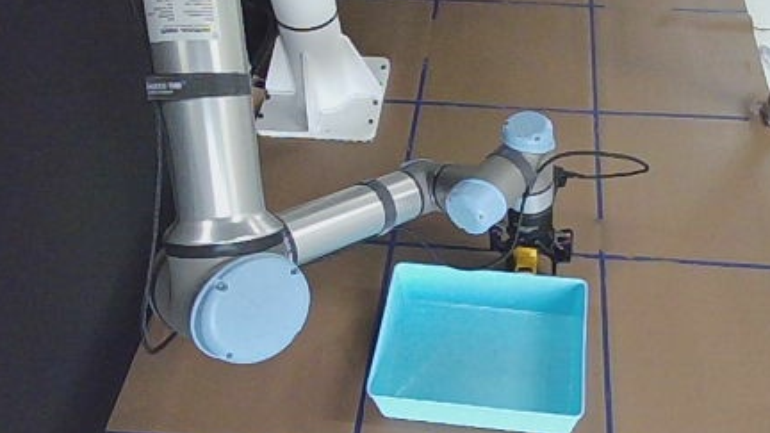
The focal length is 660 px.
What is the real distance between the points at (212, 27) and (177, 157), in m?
0.124
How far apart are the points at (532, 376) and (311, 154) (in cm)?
68.0
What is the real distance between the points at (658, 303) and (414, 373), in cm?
45.1
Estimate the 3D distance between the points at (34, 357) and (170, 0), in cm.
68.6
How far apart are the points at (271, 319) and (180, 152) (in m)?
0.181
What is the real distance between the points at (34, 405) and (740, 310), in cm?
116.8
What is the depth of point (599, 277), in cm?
121.3
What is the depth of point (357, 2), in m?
1.700
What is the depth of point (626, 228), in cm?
127.4
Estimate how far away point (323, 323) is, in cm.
115.1
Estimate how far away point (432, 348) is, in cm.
112.0
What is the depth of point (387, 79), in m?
1.519
